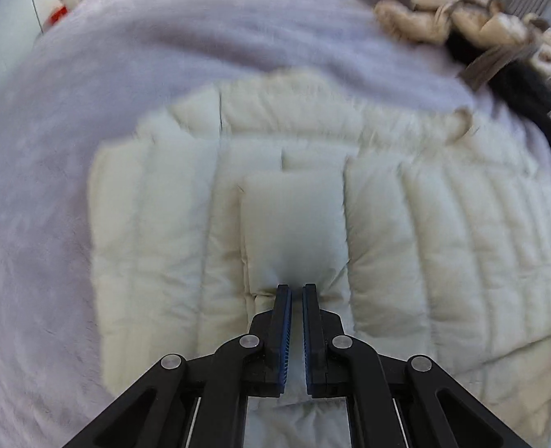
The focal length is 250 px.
the depth at the surface at (364,395)? Measure in mm. Answer in JSON. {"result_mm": 51}
Depth to the surface at (130,46), please. Measure in mm. Answer in JSON. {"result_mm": 250}
Estimate the true distance between the surface at (130,46) and the surface at (187,186). Measure in mm. Answer in JSON. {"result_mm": 303}
Need the farther of the surface at (133,72) and the surface at (236,149) from the camera. Answer in JSON. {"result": "surface at (133,72)"}
Between the surface at (133,72) and the surface at (236,149), what's the distance? Measure in mm. Answer in JSON. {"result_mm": 209}
